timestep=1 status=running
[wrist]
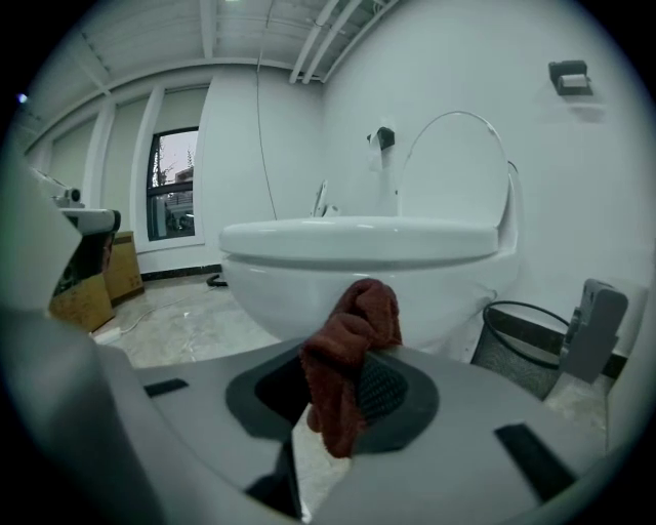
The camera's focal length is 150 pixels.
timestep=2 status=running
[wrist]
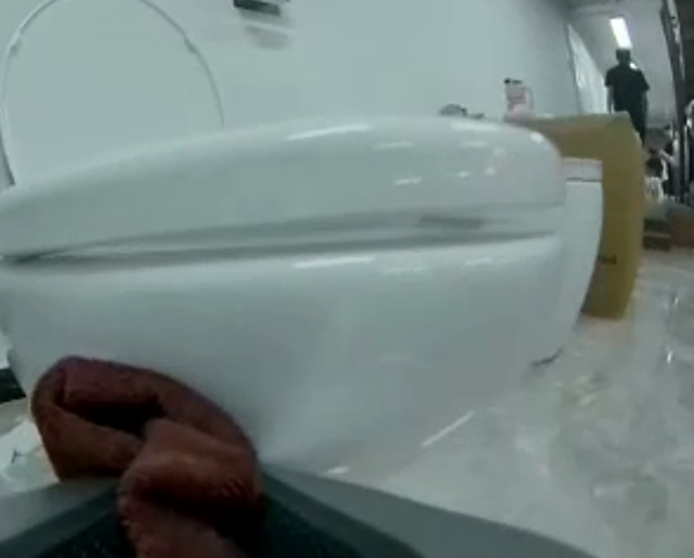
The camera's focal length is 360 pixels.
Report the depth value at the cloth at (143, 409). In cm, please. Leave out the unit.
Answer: 8.2
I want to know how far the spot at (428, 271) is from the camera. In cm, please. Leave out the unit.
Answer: 10.3
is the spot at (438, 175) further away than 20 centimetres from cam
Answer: no
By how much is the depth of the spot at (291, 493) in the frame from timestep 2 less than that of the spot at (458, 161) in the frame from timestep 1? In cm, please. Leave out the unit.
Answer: 23.6
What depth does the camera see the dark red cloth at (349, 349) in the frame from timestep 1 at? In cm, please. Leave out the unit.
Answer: 8.0
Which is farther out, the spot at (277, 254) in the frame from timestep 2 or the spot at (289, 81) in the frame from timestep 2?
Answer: spot at (289, 81) in the frame from timestep 2
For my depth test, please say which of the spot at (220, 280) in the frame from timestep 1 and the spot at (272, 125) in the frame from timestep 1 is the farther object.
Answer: spot at (272, 125) in the frame from timestep 1
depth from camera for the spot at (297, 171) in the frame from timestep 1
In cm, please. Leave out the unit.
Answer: 168.8
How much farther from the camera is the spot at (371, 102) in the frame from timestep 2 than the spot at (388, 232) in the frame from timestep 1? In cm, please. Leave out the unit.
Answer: 125.8
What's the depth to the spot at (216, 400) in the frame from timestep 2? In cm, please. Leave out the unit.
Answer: 9.2
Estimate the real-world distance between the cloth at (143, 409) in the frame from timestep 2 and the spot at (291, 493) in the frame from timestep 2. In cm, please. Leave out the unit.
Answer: 4.6
